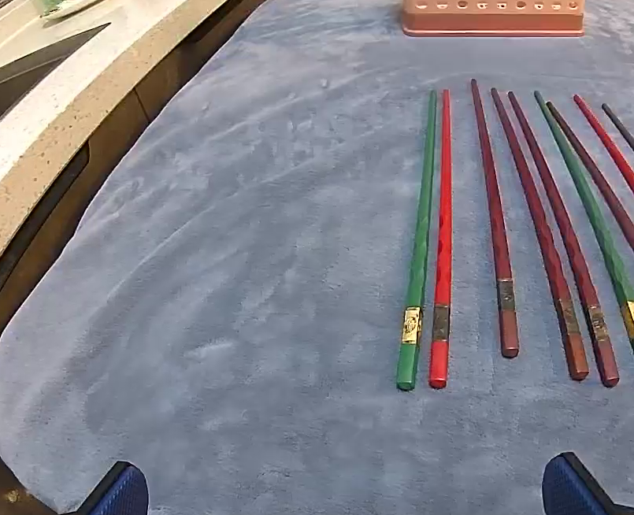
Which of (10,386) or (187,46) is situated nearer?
(10,386)

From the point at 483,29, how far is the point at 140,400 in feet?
1.393

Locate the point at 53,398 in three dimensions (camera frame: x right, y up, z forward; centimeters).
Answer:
(-14.5, -7.2, 22.9)

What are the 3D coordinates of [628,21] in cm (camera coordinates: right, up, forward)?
(34.4, 28.2, 42.0)

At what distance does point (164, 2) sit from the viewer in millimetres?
526

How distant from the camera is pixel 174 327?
245 mm

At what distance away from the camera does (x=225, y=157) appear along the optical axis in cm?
33.8

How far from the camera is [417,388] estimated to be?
0.197 meters

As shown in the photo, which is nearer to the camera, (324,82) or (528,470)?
(528,470)

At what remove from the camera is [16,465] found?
0.703 feet

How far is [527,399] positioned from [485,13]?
0.371 metres

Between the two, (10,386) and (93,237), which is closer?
(10,386)

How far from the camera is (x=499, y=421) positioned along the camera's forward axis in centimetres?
17.9

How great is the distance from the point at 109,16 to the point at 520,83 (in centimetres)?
53.5

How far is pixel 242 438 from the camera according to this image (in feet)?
0.646

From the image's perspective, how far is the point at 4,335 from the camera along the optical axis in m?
0.259

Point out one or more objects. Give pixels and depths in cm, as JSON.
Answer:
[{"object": "blue cloth", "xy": [261, 295], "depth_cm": 24.7}]
